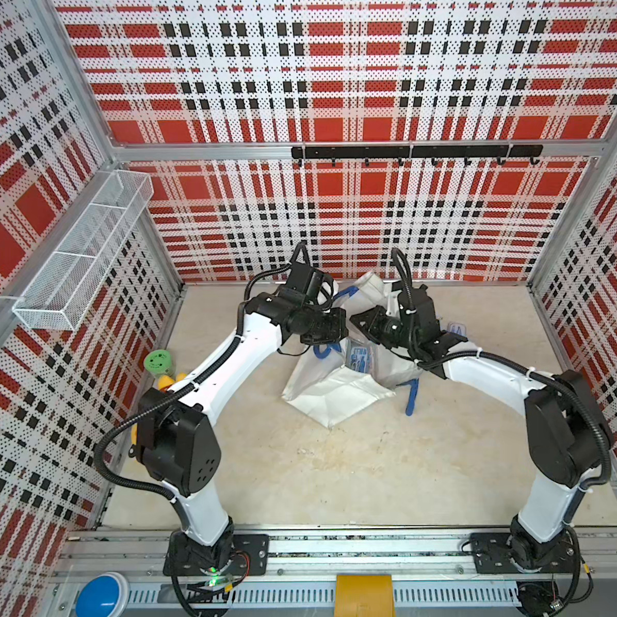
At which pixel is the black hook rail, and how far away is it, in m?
(366, 152), 0.895 m
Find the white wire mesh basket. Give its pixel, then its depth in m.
(57, 297), 0.695 m
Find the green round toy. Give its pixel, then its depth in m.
(158, 361), 0.995 m
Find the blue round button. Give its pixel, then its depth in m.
(109, 587), 0.702 m
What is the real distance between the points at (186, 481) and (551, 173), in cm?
106.7
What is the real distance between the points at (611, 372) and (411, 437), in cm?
52.0
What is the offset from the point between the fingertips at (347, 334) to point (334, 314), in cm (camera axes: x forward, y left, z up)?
-9.3, 2.9, 4.2
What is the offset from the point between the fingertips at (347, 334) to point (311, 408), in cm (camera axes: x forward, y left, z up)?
5.6, 8.5, -17.9
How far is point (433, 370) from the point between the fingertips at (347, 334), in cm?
22.6
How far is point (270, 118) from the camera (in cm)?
87.1
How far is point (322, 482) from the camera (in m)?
0.843
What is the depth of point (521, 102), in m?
0.846
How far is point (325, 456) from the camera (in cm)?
88.3
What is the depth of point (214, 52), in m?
0.769
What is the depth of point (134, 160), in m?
0.938
